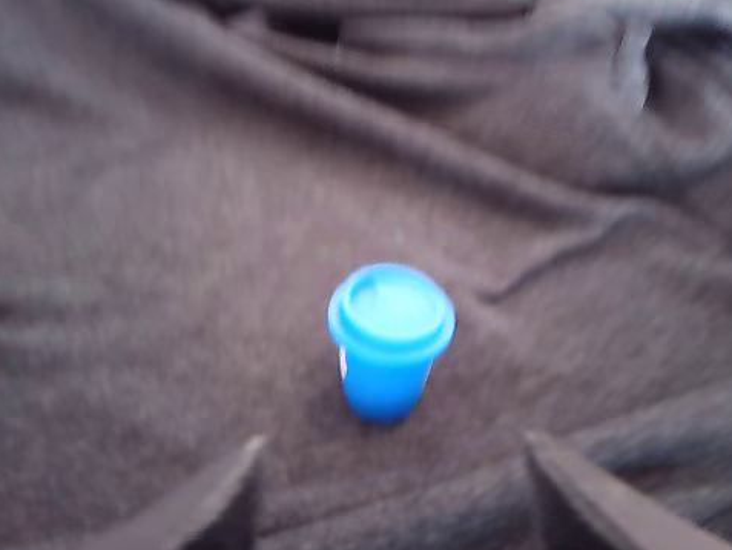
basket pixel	not in this picture
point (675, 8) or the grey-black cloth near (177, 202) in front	the grey-black cloth near (177, 202)
